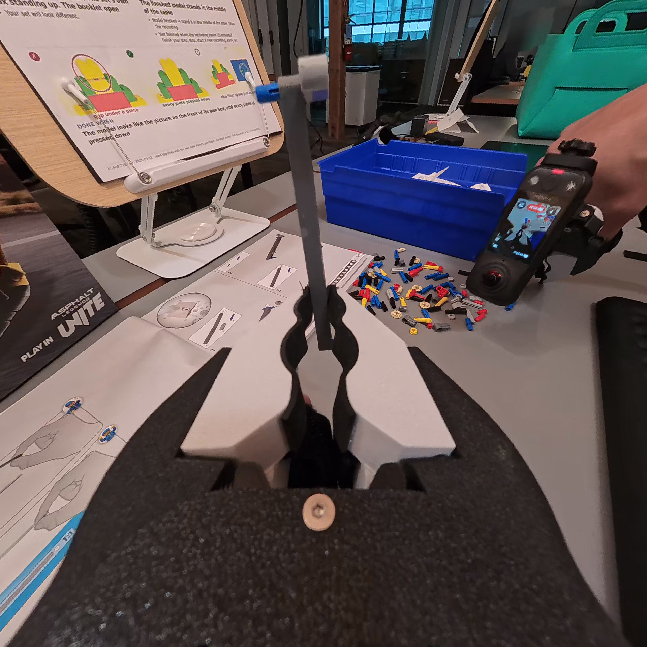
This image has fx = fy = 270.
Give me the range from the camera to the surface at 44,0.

241mm

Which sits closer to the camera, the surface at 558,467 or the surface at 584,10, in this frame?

The surface at 558,467

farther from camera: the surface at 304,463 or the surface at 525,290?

The surface at 525,290

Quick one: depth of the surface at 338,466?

207mm

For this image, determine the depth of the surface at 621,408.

221mm

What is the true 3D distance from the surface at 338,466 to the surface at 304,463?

26mm

